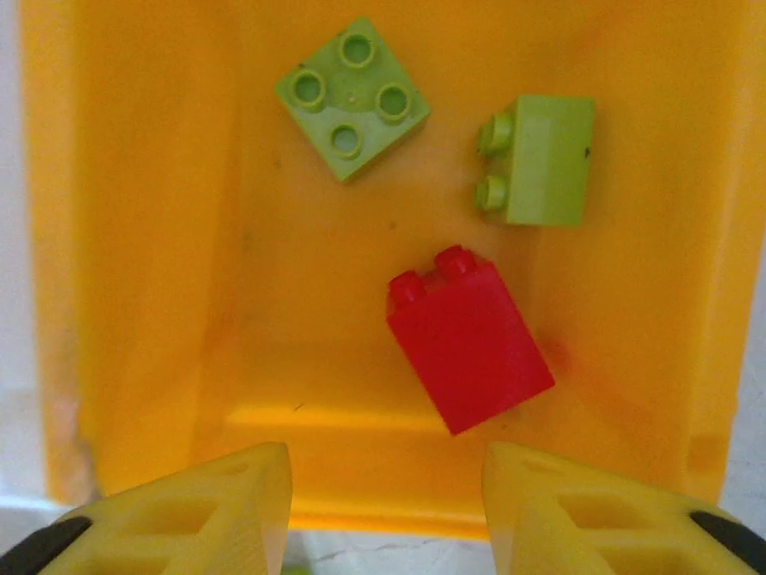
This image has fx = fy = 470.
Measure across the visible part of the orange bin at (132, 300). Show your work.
Real size ≈ 12.1 cm
Edge pixels: (34, 269), (757, 269)
Size in the image = 757 − 34 = 723 px
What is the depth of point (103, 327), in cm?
8.7
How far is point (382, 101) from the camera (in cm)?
12.5
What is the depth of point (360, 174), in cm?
14.3
